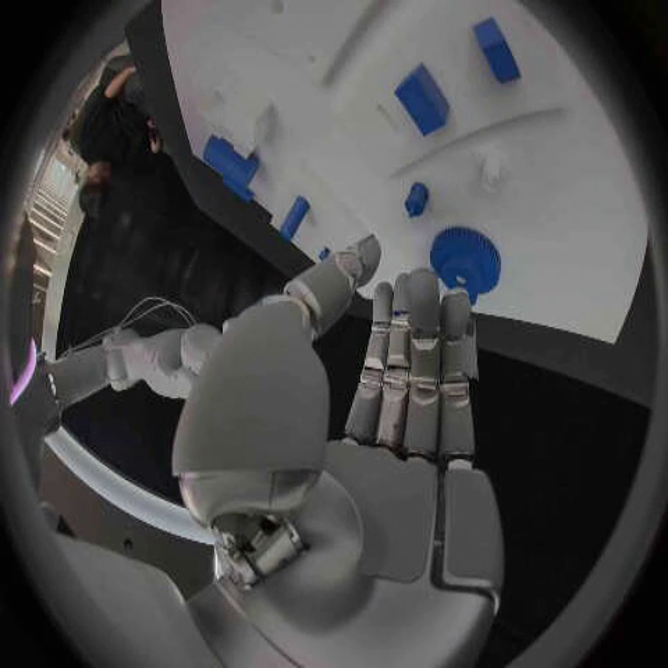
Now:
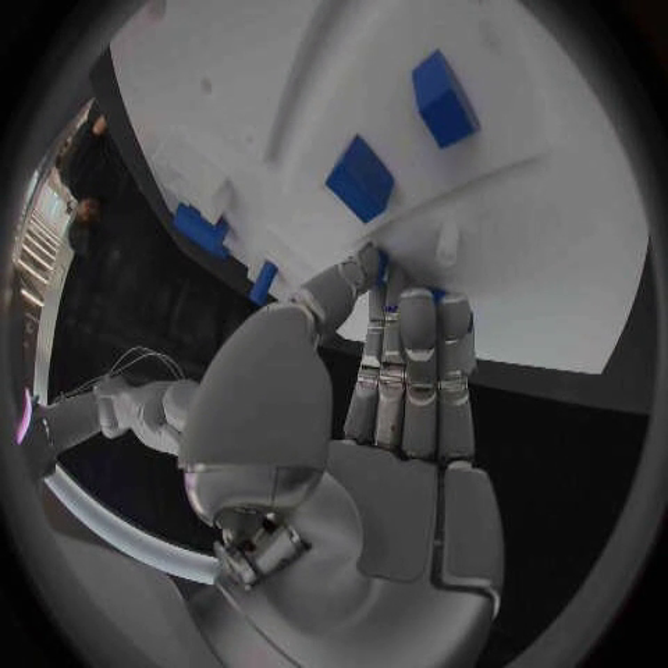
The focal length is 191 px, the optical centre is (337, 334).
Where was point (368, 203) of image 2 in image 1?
[431, 116]
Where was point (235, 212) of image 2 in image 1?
[272, 145]
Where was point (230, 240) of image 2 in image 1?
[258, 181]
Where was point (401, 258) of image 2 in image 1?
[442, 193]
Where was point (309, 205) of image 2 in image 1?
[360, 130]
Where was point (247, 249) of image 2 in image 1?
[276, 189]
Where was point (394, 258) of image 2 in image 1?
[435, 192]
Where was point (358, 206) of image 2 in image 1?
[422, 117]
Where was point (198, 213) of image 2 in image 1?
[230, 146]
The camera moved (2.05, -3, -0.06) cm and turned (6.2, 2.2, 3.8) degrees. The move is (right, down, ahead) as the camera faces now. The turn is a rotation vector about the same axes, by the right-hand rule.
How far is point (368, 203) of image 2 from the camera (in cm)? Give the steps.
In image 1: (431, 116)
Lens distortion: too large to triangulate
Depth ≈ 6.1 cm
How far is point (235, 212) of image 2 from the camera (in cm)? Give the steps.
In image 1: (272, 145)
Lens distortion: too large to triangulate
Depth ≈ 15.5 cm
